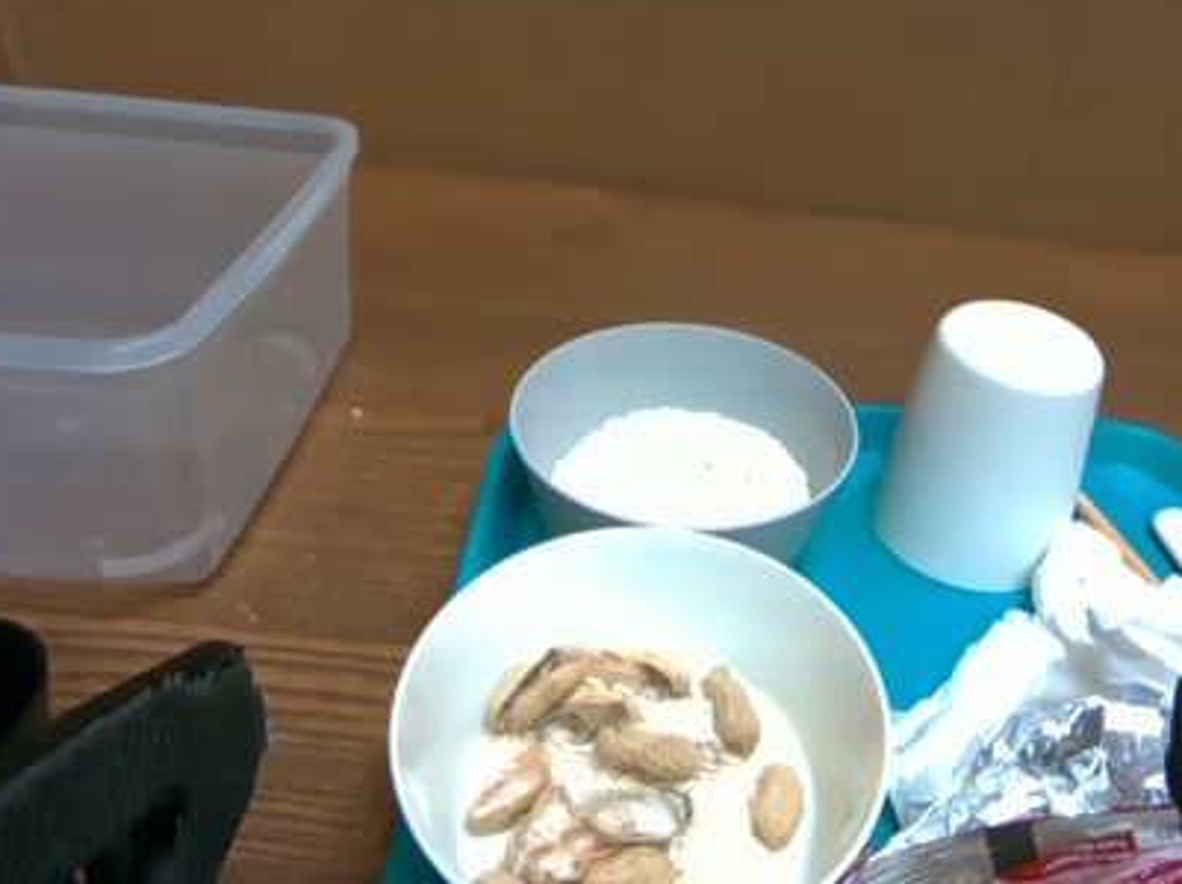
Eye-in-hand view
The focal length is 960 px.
Reading the picture downward from its upper edge, which comes last, the crinkled foil wrapper or the matte cylindrical cup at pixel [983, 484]?
the crinkled foil wrapper

Suppose the planner mirrors the frame horizontally. Which side, right or left, holds the matte cylindrical cup?
left

